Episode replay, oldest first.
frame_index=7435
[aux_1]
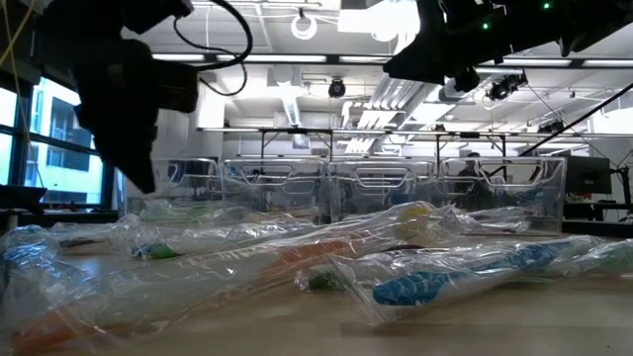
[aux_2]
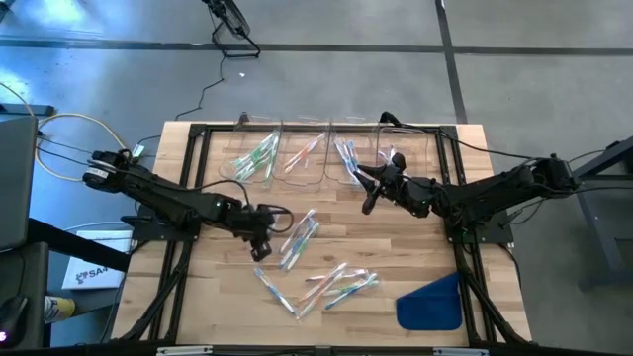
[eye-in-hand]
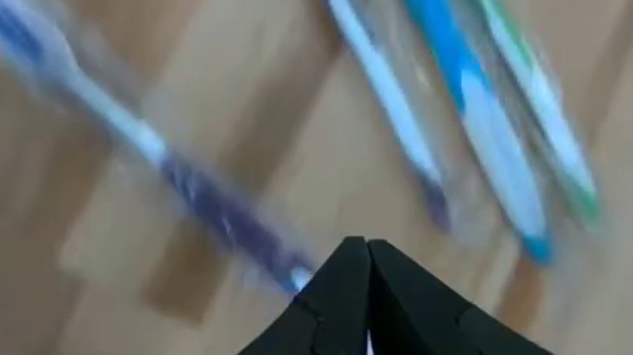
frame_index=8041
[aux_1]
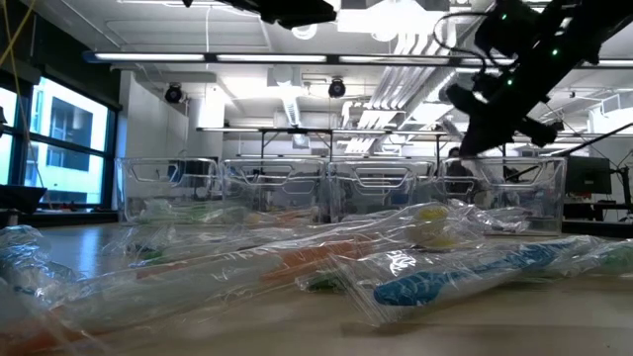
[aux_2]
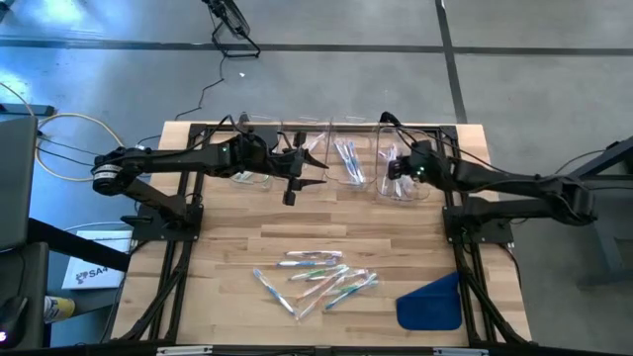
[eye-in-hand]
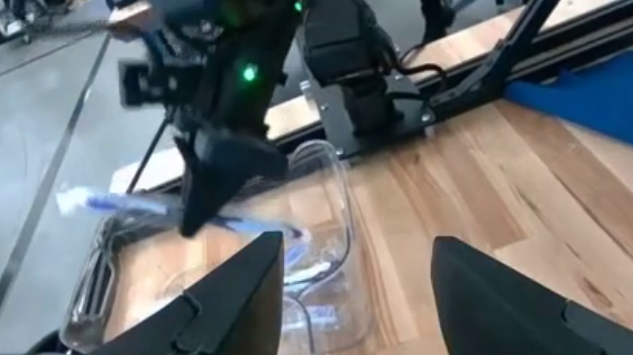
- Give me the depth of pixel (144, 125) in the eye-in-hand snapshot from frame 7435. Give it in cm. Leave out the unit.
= 14
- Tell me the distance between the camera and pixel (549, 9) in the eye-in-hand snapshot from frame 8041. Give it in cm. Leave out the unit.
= 54
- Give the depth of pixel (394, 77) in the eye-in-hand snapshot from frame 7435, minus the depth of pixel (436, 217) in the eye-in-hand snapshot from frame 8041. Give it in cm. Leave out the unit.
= -34
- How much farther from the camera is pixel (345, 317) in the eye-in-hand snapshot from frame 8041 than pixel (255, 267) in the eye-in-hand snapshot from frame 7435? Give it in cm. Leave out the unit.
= 30
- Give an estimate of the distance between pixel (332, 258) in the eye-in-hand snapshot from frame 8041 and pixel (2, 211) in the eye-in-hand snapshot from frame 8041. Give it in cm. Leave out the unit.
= 294
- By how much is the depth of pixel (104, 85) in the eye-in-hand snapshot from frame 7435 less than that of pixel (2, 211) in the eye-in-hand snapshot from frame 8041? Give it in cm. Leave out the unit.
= 268
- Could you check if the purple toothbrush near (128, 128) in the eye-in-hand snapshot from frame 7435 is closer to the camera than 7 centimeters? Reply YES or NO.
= NO
